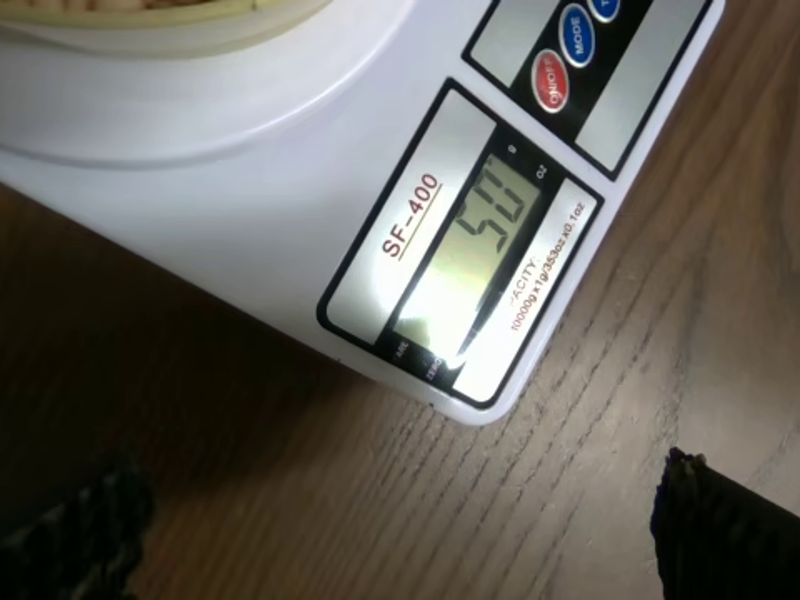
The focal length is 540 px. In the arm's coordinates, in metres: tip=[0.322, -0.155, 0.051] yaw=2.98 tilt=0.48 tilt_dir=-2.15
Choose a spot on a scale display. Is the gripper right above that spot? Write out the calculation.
Scale display: at (442, 289)
Spot straight below the gripper: (358, 414)
Offset right in the image ≈ 0.019 m
Offset up in the image ≈ 0.037 m
Image right, in the arm's axes = (cos(yaw), sin(yaw)) = (cos(2.98), sin(2.98)) = (-0.987, 0.161)
Image up, in the arm's axes = (-sin(yaw), cos(yaw)) = (-0.161, -0.987)
Move = offset right × image right + offset up × image up = 0.019 × (-0.987, 0.161) + 0.037 × (-0.161, -0.987) = (-0.025, -0.033) m
Goal = tip + move = (0.322, -0.155) + (-0.025, -0.033) = (0.297, -0.188) m
Distance to move = √((-0.025)² + (-0.033)²) = 0.041 m
Lined up (within 0.02 m)? 0.041 ≥ 0.02, so no
